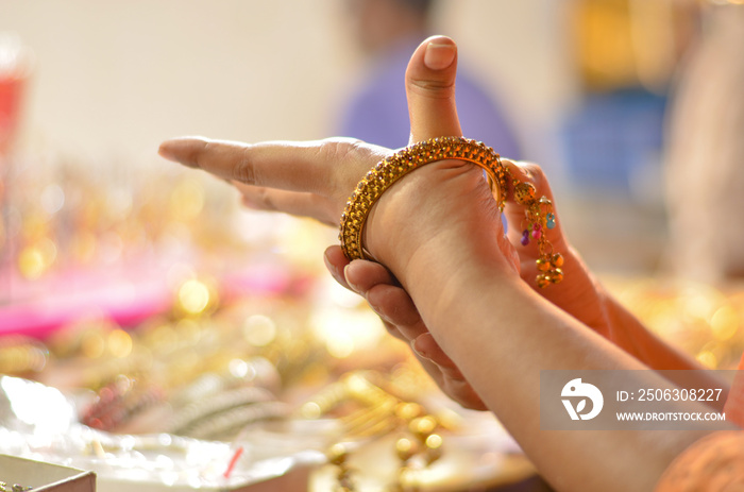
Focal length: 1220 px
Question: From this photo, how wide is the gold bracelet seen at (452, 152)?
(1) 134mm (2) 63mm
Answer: 2

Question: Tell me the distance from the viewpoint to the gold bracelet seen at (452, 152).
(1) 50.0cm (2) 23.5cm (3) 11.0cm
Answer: 1

